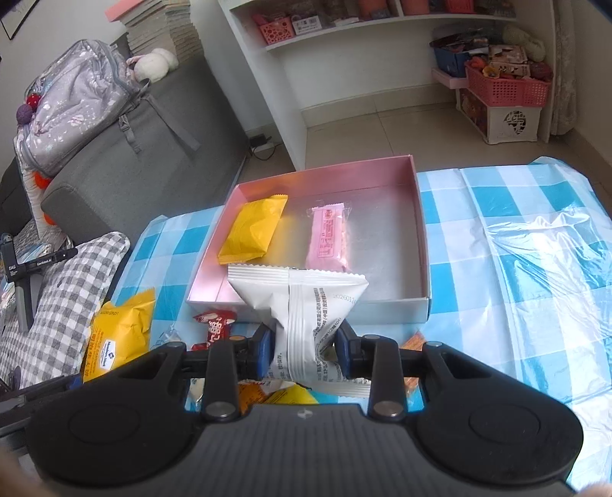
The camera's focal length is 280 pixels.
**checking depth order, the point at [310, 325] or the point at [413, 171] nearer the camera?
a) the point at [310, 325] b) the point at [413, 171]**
a

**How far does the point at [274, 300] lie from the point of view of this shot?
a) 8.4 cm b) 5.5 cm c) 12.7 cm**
c

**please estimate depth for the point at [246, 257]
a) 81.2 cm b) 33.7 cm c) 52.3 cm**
b

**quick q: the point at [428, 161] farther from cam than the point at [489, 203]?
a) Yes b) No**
a

